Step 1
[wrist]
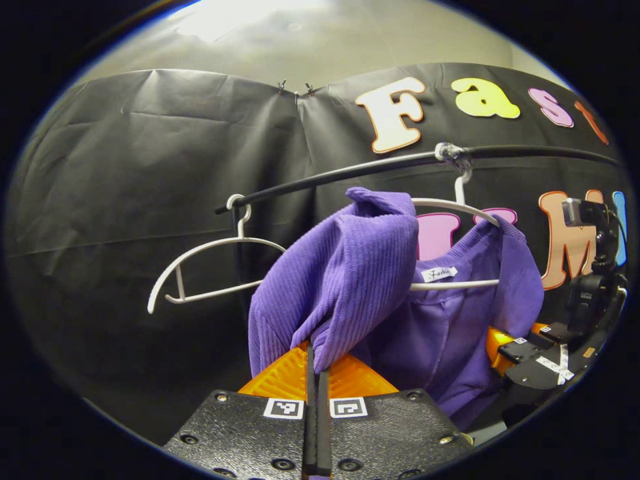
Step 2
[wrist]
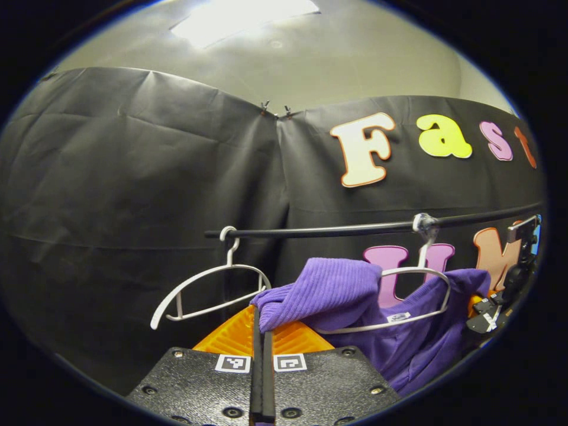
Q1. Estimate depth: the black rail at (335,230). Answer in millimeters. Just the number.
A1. 281

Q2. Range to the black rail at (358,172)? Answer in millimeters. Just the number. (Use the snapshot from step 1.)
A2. 260

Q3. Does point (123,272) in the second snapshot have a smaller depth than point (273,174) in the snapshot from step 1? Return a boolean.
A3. True

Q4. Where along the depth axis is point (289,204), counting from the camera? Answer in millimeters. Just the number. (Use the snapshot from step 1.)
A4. 663

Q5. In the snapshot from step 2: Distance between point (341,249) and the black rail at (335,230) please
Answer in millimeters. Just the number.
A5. 420

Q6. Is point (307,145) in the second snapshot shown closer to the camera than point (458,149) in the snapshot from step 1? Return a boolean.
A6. False

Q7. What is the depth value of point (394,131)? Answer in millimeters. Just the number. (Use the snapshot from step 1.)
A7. 587

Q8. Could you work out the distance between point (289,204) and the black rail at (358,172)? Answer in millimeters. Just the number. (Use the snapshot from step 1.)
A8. 429

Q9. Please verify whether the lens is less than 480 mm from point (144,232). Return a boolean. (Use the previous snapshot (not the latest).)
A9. True

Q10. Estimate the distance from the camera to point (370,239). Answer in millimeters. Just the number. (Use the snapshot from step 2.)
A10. 610

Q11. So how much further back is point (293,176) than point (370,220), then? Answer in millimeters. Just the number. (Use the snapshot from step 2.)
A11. 210

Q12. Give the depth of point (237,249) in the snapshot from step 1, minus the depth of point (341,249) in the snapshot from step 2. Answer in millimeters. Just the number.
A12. -284

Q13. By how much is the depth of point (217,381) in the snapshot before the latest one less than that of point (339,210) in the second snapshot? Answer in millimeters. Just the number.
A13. 300

